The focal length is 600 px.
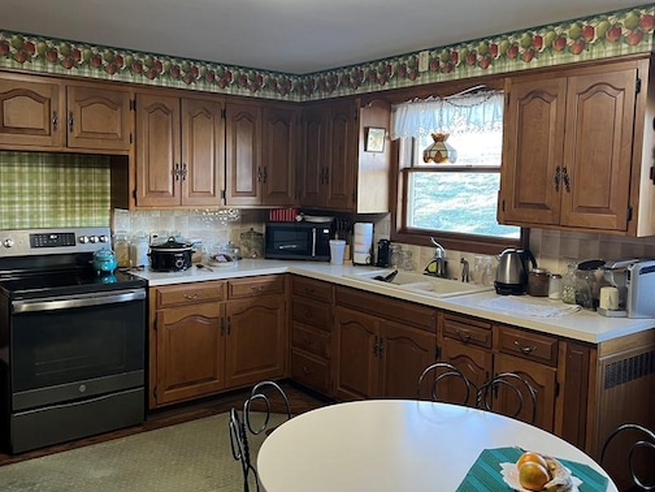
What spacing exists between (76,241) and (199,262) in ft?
2.90

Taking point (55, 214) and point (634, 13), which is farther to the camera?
point (55, 214)

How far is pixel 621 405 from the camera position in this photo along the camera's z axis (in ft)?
9.14

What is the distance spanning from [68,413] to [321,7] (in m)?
2.57

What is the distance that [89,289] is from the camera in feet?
11.1

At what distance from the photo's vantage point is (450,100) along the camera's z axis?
3.70 meters

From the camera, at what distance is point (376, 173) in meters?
4.20

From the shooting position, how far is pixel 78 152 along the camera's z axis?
3627mm

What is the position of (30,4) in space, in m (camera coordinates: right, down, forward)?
(-1.39, -1.13, 2.73)

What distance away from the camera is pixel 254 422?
3.80 meters

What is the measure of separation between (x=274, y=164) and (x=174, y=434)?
6.72 feet

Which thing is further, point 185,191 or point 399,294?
point 185,191

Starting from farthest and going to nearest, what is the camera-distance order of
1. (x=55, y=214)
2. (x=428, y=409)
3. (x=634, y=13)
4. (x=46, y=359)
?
(x=55, y=214) > (x=46, y=359) > (x=634, y=13) > (x=428, y=409)

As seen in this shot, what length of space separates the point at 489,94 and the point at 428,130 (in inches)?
21.1

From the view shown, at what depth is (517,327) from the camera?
2.86 metres

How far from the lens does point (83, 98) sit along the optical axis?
3.59 metres

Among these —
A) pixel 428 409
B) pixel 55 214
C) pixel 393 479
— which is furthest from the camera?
pixel 55 214

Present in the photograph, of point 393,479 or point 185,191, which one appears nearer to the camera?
point 393,479

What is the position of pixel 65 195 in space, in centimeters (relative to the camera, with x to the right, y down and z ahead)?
(-172, -33, 389)

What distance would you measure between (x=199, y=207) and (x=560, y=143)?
93.7 inches

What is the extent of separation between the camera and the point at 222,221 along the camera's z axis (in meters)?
4.61

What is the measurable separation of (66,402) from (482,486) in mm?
2565

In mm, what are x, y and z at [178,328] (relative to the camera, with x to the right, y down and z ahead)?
(-941, 520, 3789)
